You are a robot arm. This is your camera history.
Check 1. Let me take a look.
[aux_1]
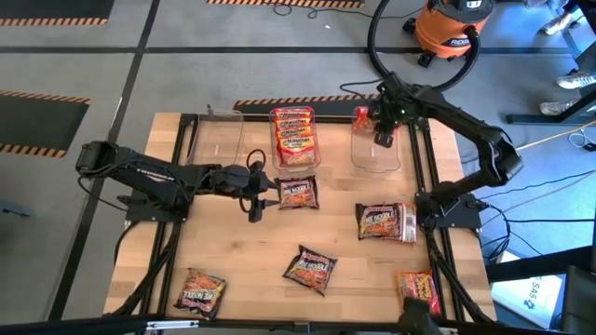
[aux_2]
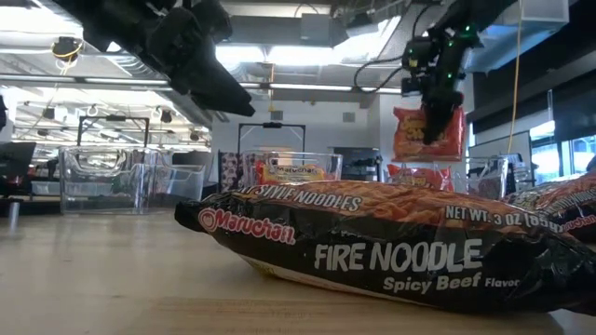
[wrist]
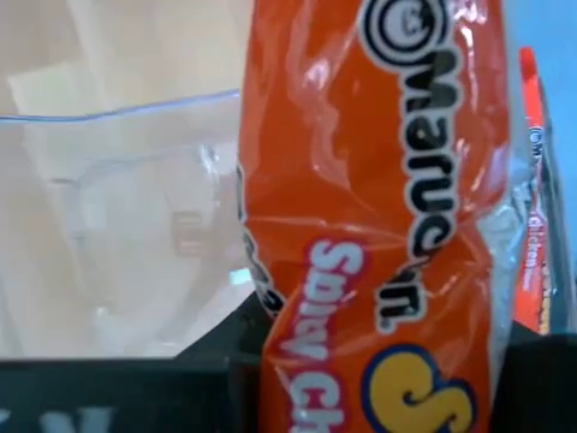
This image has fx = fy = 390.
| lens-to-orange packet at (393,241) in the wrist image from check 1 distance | 5.7 cm |
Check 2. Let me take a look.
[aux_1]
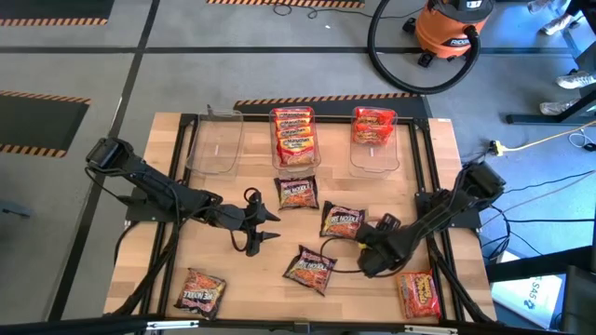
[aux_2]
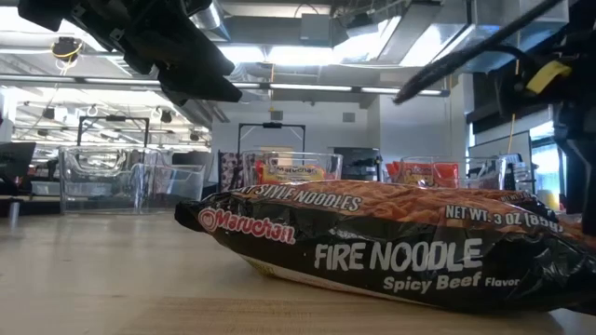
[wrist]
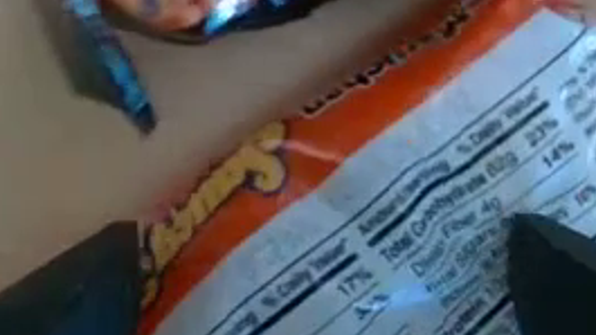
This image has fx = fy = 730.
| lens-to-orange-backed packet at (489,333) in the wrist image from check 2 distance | 10.6 cm |
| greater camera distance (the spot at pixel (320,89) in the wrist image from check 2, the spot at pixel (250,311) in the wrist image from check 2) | the spot at pixel (320,89) in the wrist image from check 2 |
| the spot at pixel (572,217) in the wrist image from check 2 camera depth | 11.0 cm |
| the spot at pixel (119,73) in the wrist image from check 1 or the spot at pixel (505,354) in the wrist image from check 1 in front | the spot at pixel (505,354) in the wrist image from check 1 |
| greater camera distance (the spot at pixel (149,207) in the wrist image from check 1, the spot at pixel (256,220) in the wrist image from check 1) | the spot at pixel (149,207) in the wrist image from check 1 |
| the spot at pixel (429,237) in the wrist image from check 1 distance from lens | 5.7 cm |
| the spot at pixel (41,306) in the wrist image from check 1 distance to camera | 24.0 cm |
